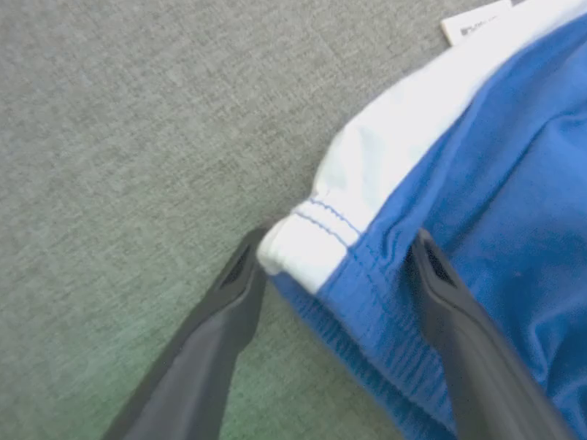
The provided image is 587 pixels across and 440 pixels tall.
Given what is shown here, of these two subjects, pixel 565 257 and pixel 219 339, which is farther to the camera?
pixel 565 257

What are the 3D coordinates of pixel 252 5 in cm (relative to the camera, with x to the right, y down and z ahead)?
(-1.2, -6.3, 10.3)

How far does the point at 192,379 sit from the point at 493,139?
10.1 cm

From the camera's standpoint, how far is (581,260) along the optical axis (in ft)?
0.306

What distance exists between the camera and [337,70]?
10.3 cm

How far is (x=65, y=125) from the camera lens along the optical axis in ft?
0.326

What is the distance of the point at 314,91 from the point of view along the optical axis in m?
0.102

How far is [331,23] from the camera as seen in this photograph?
0.104 m

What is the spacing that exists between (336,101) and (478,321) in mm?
69

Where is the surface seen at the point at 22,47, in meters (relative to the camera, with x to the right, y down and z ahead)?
(-0.073, -0.047, 0.098)

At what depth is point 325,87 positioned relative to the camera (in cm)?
10.2

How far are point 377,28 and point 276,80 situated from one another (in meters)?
0.035

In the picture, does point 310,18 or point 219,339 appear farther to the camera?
point 310,18

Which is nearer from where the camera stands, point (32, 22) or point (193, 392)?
point (193, 392)

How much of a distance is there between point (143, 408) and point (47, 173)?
7.1 cm

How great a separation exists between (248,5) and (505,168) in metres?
0.088

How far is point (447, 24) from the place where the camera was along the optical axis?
10.4cm

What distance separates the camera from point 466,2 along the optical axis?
0.105 m

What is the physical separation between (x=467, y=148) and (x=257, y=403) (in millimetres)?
93

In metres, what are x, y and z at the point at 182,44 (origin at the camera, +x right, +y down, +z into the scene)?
(-0.031, -0.050, 0.101)

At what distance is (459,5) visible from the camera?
0.105 meters
